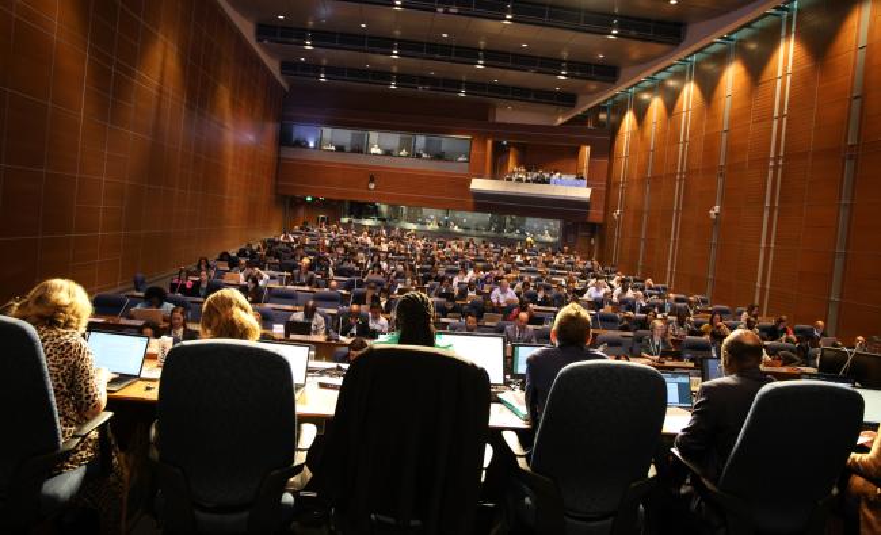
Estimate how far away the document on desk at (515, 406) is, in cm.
466.4
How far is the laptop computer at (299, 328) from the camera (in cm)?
798.4
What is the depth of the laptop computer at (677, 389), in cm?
532.4
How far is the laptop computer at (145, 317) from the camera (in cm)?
858.6
